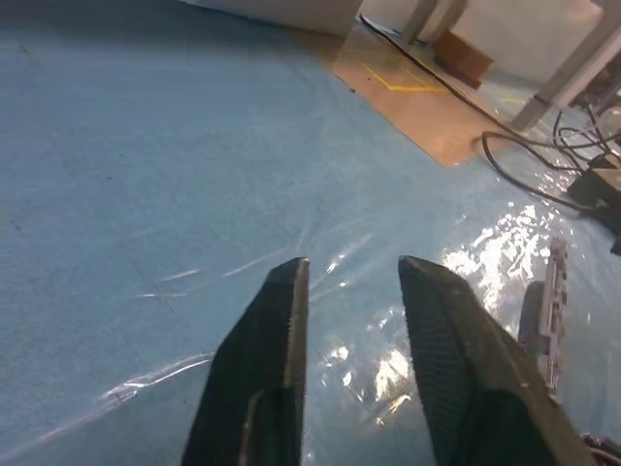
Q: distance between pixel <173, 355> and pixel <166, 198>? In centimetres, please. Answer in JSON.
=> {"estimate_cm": 9.6}
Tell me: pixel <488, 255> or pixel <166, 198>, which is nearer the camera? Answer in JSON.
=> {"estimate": "pixel <166, 198>"}
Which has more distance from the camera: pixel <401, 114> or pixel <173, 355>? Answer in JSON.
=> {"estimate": "pixel <401, 114>"}
